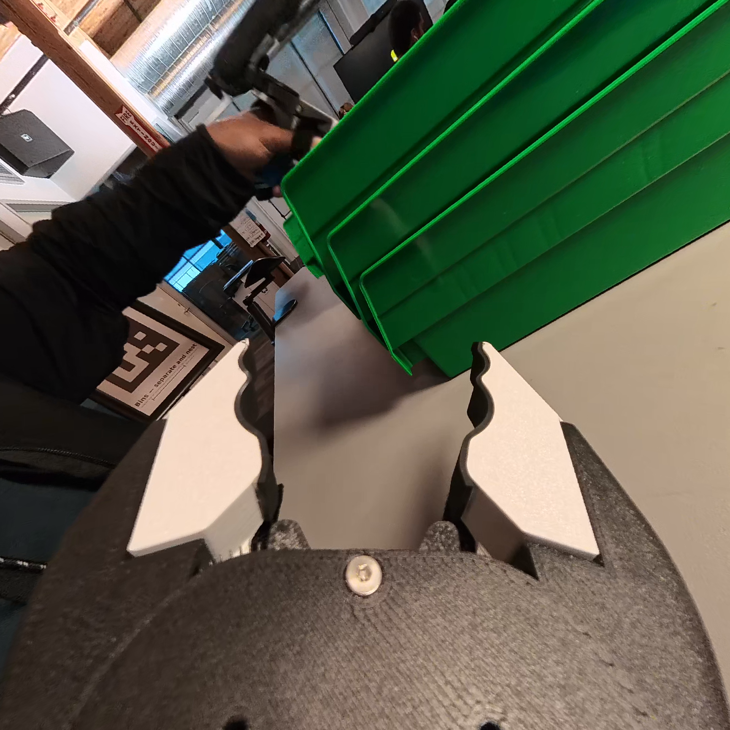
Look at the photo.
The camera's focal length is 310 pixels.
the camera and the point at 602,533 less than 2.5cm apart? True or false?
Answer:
False.
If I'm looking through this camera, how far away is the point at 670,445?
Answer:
Roughly 11.9cm.
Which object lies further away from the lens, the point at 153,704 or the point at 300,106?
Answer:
The point at 300,106.
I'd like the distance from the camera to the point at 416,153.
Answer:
Roughly 13.5cm.
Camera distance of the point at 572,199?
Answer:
Roughly 14.8cm.
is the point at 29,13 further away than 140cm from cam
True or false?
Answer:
True.
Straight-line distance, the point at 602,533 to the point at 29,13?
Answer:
Roughly 364.8cm.
